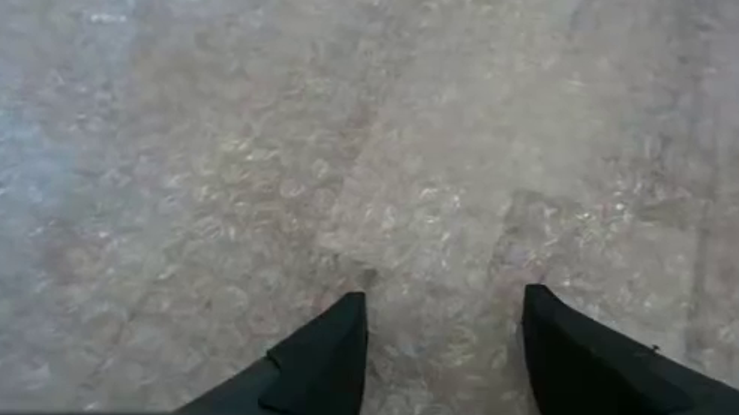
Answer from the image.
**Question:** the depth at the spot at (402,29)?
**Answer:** 15.0cm

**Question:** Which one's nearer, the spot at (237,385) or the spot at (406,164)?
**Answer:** The spot at (237,385)

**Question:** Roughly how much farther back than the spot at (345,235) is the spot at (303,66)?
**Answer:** 2.8cm

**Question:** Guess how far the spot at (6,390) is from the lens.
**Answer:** 11.2cm

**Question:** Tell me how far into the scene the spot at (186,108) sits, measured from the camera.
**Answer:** 14.7cm

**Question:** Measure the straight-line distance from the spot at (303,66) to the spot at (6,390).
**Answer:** 11.0cm

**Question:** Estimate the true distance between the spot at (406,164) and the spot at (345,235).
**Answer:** 2.6cm

